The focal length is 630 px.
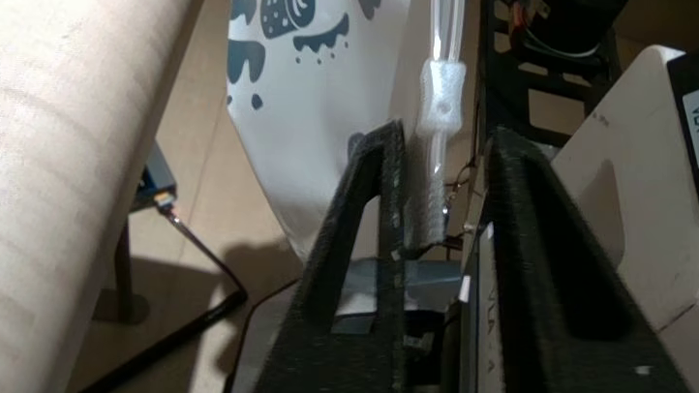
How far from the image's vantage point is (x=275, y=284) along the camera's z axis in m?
1.020

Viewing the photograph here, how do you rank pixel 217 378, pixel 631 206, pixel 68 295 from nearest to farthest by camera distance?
pixel 68 295 → pixel 631 206 → pixel 217 378

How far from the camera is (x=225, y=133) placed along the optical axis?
1141 millimetres

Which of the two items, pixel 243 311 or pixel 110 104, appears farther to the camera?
pixel 243 311

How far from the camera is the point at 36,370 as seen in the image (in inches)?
8.32

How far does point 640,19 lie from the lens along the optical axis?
4.973 ft

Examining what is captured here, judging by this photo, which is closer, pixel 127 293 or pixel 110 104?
pixel 110 104

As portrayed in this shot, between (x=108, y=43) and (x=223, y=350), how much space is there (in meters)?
0.743

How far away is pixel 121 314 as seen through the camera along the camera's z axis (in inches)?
36.94

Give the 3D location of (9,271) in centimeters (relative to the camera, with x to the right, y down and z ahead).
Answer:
(-10.8, 2.4, 21.1)

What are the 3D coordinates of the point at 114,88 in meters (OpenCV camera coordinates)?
(-0.095, -0.044, 0.262)

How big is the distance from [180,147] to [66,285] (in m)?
0.903

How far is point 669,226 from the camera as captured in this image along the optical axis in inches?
9.85

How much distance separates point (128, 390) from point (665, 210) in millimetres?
810

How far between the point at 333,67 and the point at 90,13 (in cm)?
14.7

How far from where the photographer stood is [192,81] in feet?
3.870

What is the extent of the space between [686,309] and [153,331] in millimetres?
829

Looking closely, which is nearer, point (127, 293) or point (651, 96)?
point (651, 96)

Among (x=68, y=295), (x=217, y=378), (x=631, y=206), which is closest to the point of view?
(x=68, y=295)

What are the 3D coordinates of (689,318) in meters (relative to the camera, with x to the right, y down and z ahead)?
(0.131, 0.047, 0.233)

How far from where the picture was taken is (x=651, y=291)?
0.254 m

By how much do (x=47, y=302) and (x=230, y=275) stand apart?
0.798 meters

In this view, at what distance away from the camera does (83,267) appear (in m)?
0.237
